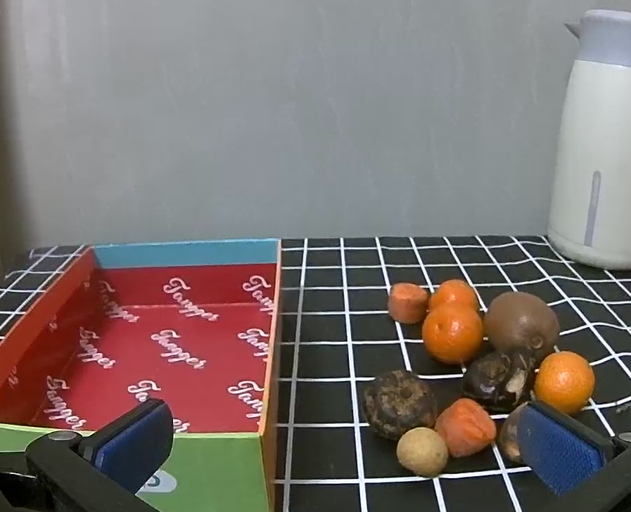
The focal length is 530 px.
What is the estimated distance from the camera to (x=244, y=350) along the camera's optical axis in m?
0.38

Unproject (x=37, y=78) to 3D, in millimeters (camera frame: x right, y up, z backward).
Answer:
(-362, 232, -586)

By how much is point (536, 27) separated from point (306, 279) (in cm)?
39.4

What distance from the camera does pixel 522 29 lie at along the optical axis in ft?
1.76

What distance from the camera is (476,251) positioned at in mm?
554

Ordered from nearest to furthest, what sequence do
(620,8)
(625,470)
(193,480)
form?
(625,470), (193,480), (620,8)

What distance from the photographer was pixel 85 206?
0.65 m

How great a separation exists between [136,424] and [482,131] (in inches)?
21.93

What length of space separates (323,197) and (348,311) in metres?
0.22

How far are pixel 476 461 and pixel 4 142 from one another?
0.68 meters

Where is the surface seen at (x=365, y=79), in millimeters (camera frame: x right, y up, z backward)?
(55, 200, -571)

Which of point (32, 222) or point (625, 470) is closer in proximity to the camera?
point (625, 470)

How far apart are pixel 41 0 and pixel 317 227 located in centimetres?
46.9

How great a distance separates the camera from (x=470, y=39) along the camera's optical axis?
0.55 meters

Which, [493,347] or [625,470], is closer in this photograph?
[625,470]

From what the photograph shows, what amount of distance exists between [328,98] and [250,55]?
0.343ft

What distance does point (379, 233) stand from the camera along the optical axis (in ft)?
2.08

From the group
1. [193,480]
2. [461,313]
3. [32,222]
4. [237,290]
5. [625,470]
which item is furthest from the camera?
[32,222]

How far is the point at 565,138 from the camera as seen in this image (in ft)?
1.61

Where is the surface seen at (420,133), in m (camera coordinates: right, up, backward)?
(0.120, 0.142, -0.589)

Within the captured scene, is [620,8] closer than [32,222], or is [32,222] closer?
[620,8]

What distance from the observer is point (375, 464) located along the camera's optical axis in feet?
0.89

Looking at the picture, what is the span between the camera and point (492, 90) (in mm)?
564
